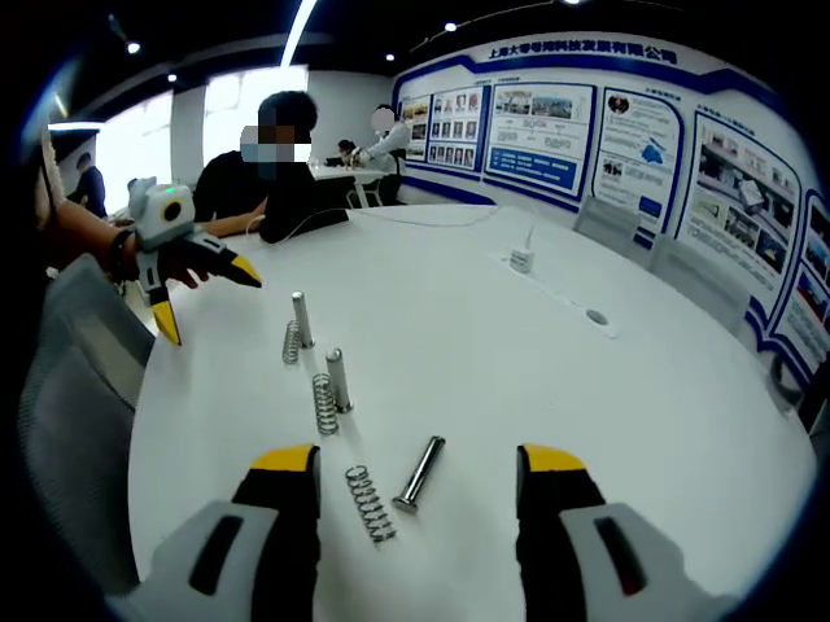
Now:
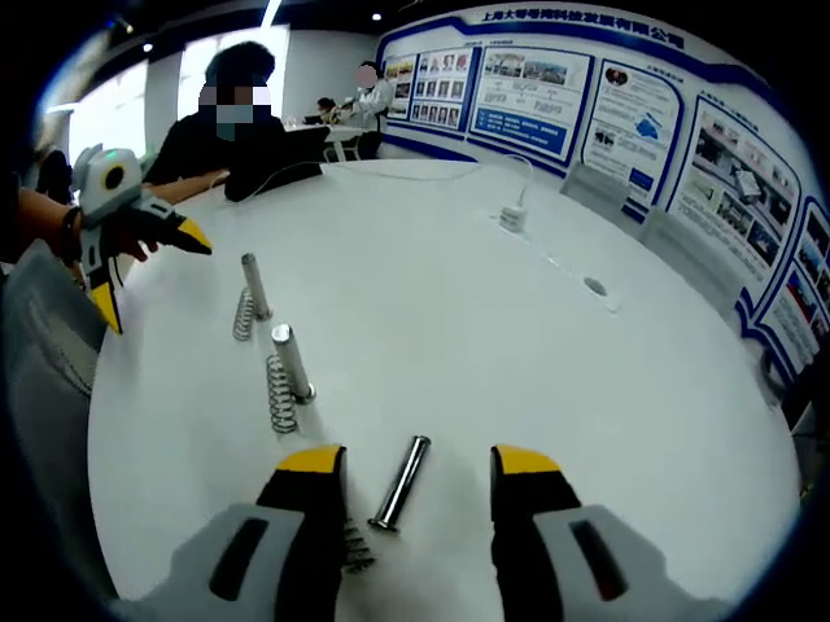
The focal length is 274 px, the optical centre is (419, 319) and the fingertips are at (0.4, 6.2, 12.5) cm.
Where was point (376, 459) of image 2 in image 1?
[401, 456]
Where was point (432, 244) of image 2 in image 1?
[450, 287]
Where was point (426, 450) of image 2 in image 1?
[441, 447]
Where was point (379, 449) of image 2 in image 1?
[403, 446]
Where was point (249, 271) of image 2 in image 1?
[298, 306]
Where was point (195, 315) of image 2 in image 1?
[242, 341]
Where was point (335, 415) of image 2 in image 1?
[368, 422]
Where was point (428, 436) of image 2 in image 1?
[443, 437]
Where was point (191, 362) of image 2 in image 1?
[242, 379]
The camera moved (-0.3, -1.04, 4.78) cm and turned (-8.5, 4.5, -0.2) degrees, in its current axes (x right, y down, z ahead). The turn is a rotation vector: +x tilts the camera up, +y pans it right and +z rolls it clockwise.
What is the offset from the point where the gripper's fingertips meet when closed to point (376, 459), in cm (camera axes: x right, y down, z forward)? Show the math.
Match in image 1: (401, 456)
Lens distortion: small
Without the rotation = (401, 456) rotated by (8.5, -4.5, 0.2) degrees = (381, 409)
Shift in y = 409 − 459 = -50 px
Pixels from centre = 409 − 319 = 90 px
Depth = (focal length × move down − pixels from centre × move ahead) / shift = (274 × (-1.04) − 90 × 4.78) / (-50) = (-284.96 − 430.2) / (-50) = -715.16 / (-50) = 14.3 cm
Right of the camera ≈ -2.5 cm
Down from the camera ≈ 8.1 cm
From the fingertips = (right, down, depth) − fingertips = (-2.5, 8.1, 14.3) − (0.4, 6.2, 12.5) = (-2.9, 1.9, 1.8) cm
Would the fingertips close on that exact spot? no
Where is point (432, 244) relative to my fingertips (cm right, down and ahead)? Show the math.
Match in image 1: (450, 287)
Lens distortion: small
Without the rotation = (450, 287) rotated by (8.5, -4.5, 0.2) degrees = (429, 245)
Shift in x = 429 − 432 = -3 px, too small to triangulate
Estimated depth ≈ 32.9 cm
Right of the camera ≈ 1.7 cm
Down from the camera ≈ -9.3 cm
From the fingertips = (right, down, depth) − fingertips = (1.7, -9.3, 32.9) − (0.4, 6.2, 12.5) = (1.3, -15.5, 20.4) cm
Would the fingertips close on that exact spot? no
